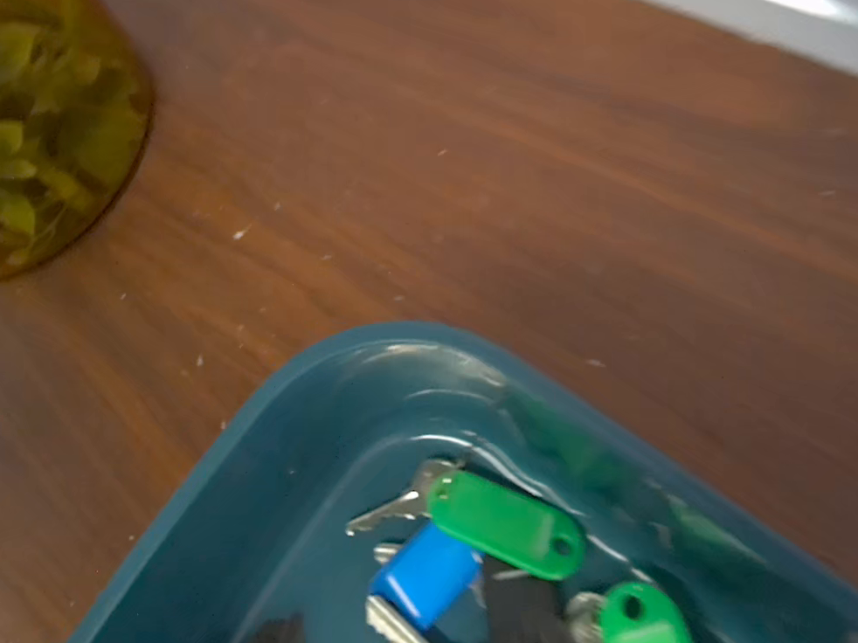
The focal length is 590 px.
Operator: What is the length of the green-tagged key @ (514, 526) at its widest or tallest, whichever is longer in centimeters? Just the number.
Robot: 5.0
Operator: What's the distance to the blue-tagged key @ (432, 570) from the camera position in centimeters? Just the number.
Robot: 18.8
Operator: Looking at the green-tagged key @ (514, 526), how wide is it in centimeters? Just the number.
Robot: 2.1
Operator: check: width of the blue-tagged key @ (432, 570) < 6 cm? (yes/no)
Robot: Yes
